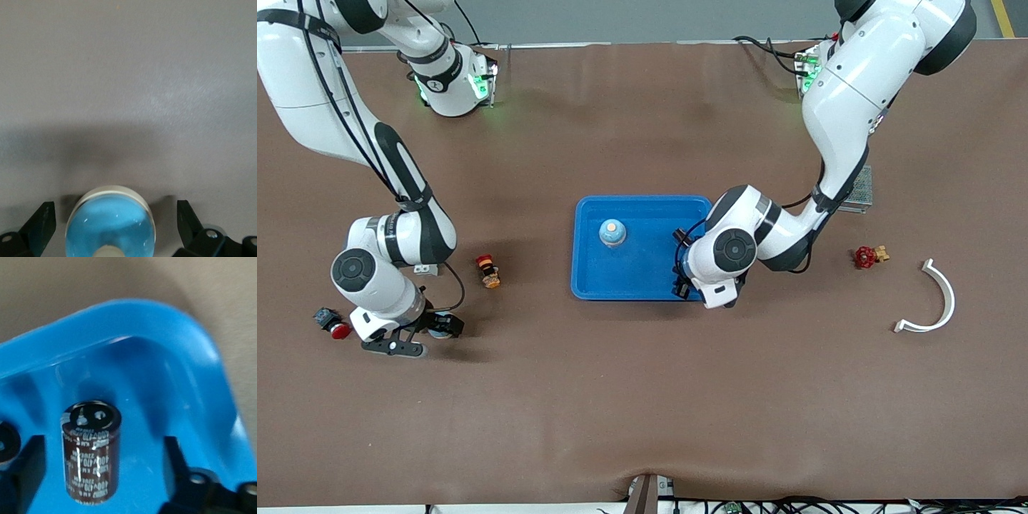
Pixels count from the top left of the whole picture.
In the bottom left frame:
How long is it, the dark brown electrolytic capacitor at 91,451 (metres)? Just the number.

0.048

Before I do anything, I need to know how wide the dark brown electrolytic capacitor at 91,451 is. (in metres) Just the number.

0.025

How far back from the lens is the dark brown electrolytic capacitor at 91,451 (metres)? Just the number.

0.127

